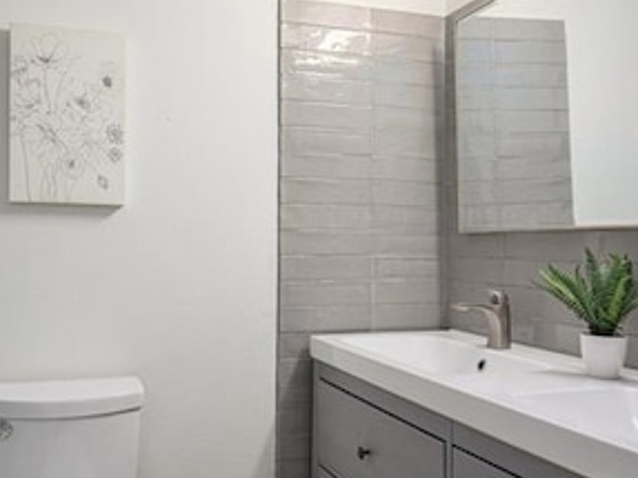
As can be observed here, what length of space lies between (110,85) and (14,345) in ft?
2.61

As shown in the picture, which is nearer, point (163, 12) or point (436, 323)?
point (163, 12)

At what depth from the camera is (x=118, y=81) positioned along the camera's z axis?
185cm

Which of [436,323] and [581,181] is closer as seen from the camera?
[581,181]

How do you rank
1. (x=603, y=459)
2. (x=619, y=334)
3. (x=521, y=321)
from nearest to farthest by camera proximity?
(x=603, y=459) → (x=619, y=334) → (x=521, y=321)

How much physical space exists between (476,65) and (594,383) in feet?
3.52

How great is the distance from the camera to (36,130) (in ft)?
5.75

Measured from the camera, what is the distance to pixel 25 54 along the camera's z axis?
5.70ft

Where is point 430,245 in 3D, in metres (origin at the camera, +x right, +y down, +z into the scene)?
(0.36, 0.02, 2.30)

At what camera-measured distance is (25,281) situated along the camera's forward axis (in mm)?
1769

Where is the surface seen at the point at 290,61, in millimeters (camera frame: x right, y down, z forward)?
(-103, -561, 2085)

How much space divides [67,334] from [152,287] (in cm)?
28

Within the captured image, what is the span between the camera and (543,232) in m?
1.94

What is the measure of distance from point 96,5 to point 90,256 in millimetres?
739

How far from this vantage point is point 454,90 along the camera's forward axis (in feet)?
7.46

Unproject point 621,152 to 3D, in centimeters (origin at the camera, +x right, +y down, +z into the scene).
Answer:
(72, -21, 171)

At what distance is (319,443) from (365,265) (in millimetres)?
583

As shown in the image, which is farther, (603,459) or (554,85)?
(554,85)

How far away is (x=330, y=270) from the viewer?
7.00 feet

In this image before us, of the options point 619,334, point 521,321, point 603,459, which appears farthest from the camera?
point 521,321

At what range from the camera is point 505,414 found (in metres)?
1.23

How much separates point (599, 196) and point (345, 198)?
2.39 ft

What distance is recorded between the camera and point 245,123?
80.1 inches
